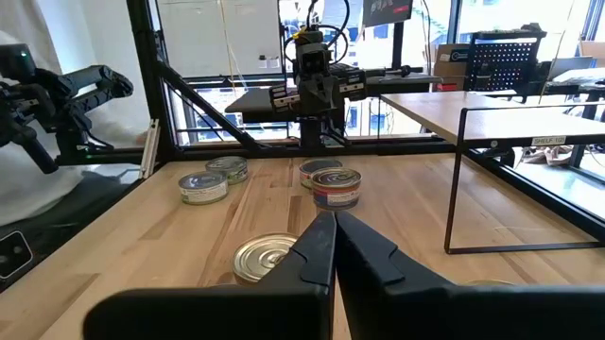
**Is the tuna tin at (305, 166) to the right of the silver-lidded tin at (202, 185) or to the left of it, in the image?**
Right.

**Does the silver-lidded tin at (202, 185) measure less than 20 cm in width? (Y/N)**
Y.

